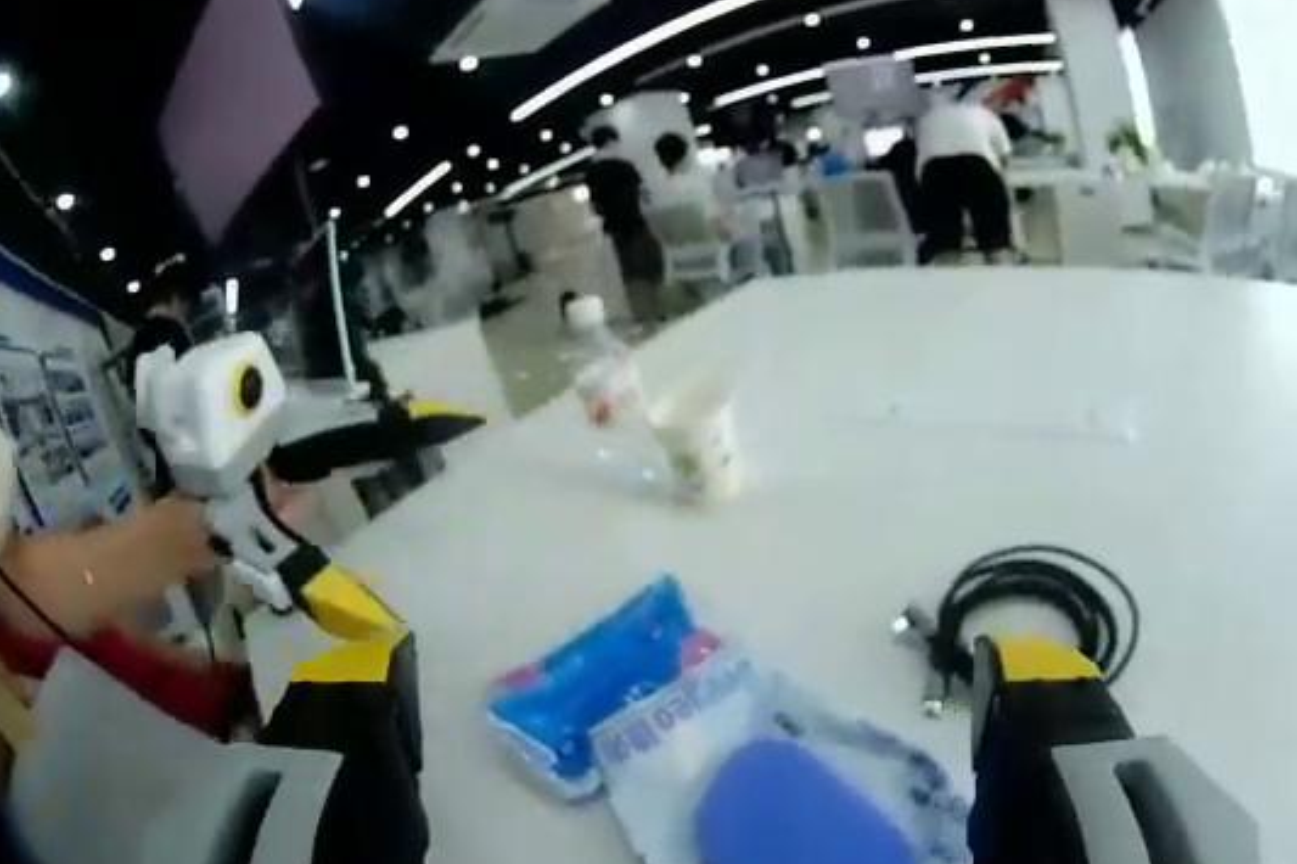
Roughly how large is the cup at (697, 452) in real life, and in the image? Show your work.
Real size ≈ 9.6 cm
Opposite edges: (688, 390), (705, 503)
Apparent size = √((705 − 688)² + (503 − 390)²) = 114 px
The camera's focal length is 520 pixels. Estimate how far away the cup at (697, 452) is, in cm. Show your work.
Depth = focal length × real size ÷ apparent size = 520 × 9.6 ÷ 114 = 43.8 cm
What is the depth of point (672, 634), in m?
0.28
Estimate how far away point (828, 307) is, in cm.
83.8
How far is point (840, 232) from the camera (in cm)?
248.6
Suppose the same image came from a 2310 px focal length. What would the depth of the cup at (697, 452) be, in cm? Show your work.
Depth = focal length × real size ÷ apparent size = 2310 × 9.6 ÷ 114 = 194.5 cm
